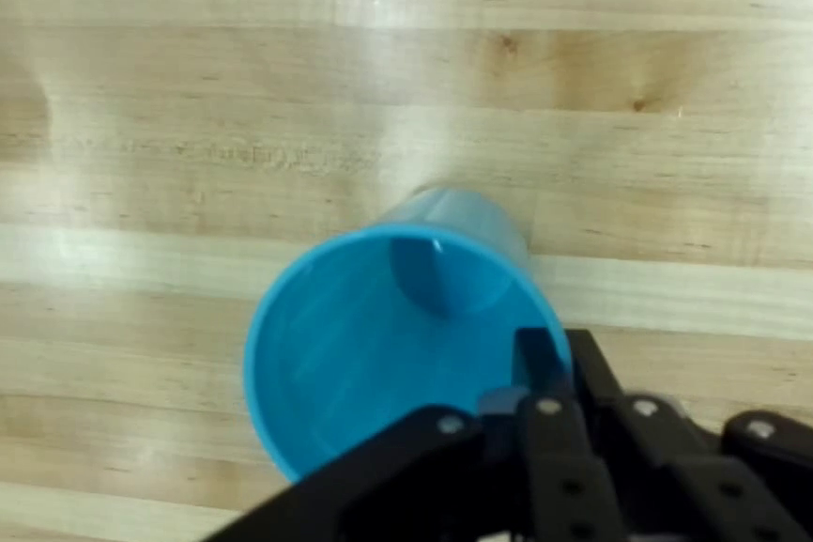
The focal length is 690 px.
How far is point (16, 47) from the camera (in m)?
0.267
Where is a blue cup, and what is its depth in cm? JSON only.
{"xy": [391, 313], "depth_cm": 25.0}
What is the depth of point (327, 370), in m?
0.200
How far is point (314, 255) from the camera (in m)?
0.158
